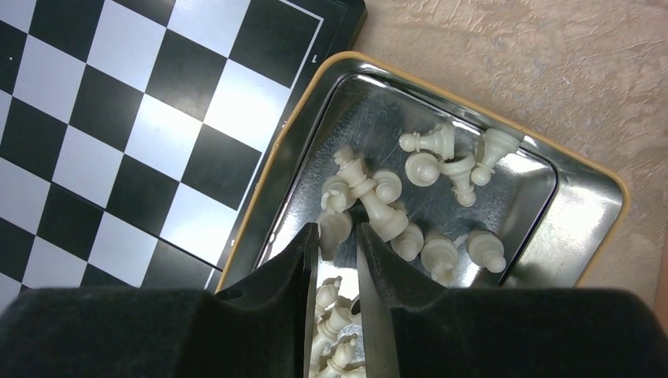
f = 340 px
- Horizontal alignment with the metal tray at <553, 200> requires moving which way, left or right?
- right
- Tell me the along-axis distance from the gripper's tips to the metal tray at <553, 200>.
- 1.5 cm
